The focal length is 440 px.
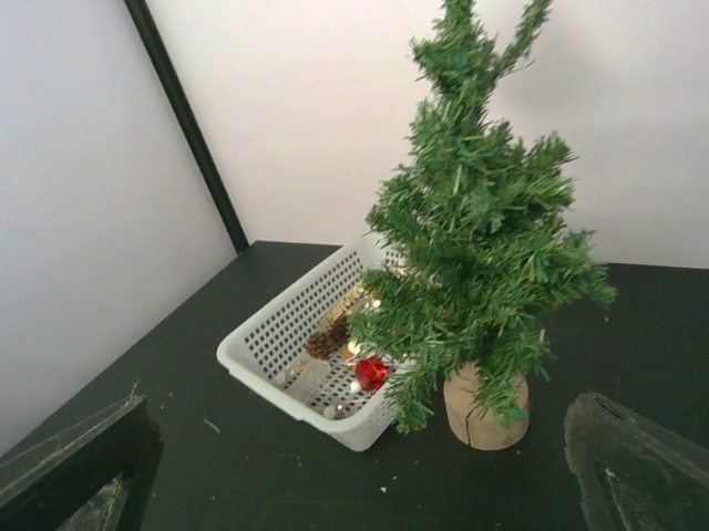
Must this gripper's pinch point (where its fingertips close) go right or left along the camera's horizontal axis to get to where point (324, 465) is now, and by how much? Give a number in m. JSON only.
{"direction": "left", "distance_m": 0.034}

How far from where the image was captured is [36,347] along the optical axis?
29.49 inches

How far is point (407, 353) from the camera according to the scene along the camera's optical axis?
1.305 feet

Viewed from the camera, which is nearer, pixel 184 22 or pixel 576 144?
pixel 576 144

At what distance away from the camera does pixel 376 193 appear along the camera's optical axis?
0.85m

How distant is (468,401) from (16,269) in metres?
0.75

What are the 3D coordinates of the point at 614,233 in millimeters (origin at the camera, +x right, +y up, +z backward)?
(413, 51, -671)

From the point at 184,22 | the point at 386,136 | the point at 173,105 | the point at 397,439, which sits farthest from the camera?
the point at 173,105

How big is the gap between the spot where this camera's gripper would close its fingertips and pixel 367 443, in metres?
0.45

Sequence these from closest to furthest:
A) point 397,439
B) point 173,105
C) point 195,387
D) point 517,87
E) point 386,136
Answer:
point 397,439
point 517,87
point 195,387
point 386,136
point 173,105

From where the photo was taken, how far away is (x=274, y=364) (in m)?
0.65

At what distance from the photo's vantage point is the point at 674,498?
6.3 centimetres

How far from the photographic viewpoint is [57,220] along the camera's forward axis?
0.77 m

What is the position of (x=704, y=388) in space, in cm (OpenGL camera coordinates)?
(39.8, -13.7, -48.2)

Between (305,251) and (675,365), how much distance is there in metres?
0.70

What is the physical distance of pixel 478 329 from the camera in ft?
1.12

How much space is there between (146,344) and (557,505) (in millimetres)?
730

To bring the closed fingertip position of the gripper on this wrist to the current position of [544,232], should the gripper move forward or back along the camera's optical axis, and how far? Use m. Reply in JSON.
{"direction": "forward", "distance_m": 0.219}

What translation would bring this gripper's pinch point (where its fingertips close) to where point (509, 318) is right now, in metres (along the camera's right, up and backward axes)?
(0.109, -0.003, -0.210)

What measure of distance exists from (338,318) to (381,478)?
0.883ft

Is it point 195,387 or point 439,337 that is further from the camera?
point 195,387

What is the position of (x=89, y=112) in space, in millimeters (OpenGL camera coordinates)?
(-485, 288, -797)

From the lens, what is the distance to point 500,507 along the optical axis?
0.43m

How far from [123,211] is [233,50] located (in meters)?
0.38

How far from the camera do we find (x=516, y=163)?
1.073 feet

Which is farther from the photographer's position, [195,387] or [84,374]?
[84,374]

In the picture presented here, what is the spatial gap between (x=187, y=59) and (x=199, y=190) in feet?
0.94
